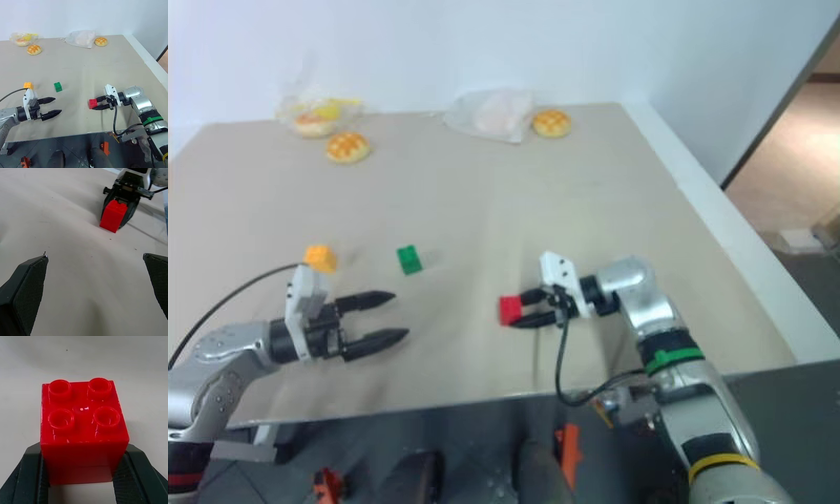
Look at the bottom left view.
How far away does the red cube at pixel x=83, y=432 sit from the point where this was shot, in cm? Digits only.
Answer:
7.3
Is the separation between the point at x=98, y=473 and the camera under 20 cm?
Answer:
Yes
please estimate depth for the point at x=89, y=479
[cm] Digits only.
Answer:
9.0
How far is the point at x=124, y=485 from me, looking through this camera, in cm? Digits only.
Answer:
7.8
